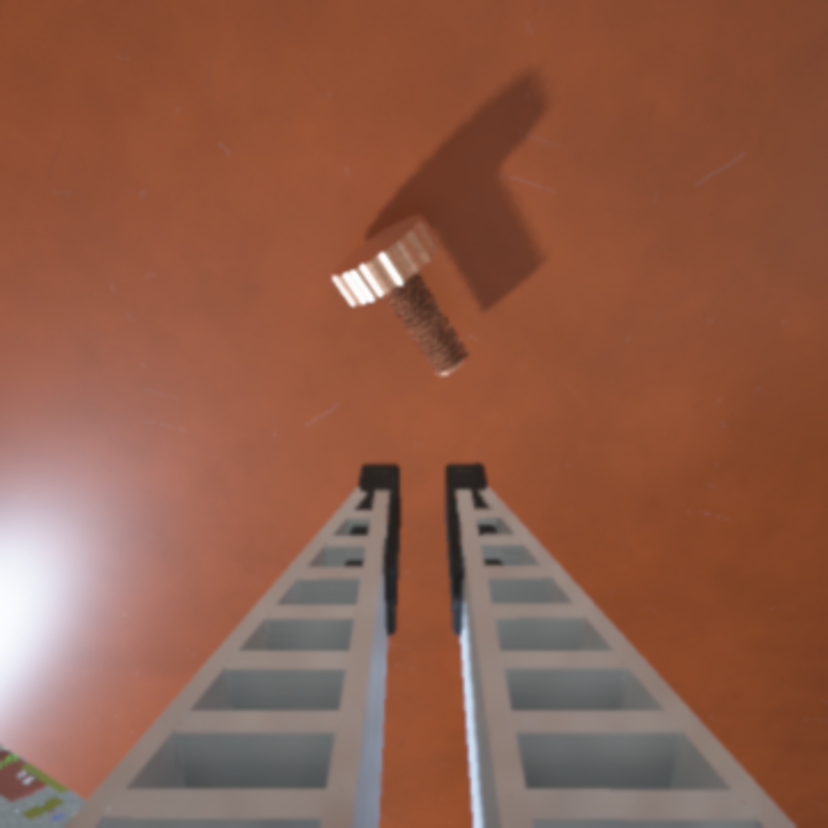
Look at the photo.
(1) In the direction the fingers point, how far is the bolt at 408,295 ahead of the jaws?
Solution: Something like 0.108 metres.
